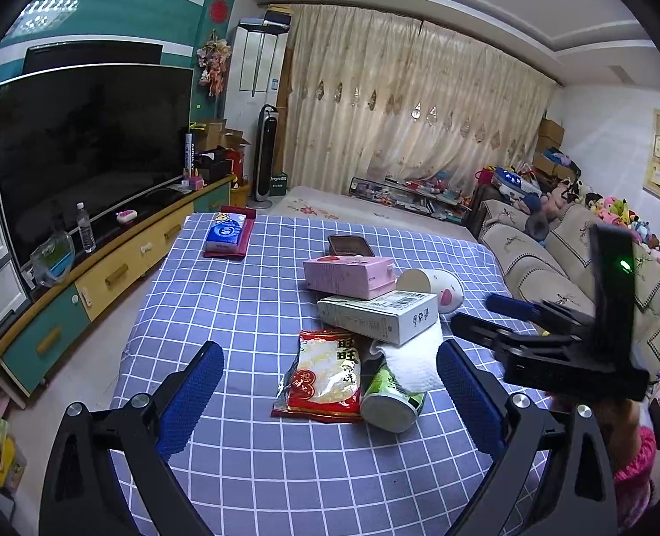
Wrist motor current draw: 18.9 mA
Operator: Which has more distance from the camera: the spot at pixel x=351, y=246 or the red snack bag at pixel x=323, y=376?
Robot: the spot at pixel x=351, y=246
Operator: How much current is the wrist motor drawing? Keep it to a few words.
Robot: 18.9 mA
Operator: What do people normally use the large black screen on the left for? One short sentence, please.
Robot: It is used for watching shows and films.
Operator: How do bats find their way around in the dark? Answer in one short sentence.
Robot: Many bats use echolocation, listening for echoes of their own calls.
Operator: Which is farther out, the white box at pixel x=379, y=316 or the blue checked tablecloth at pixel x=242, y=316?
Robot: the blue checked tablecloth
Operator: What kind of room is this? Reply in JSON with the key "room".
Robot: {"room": "living room"}
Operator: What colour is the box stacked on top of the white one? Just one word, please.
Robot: Pink
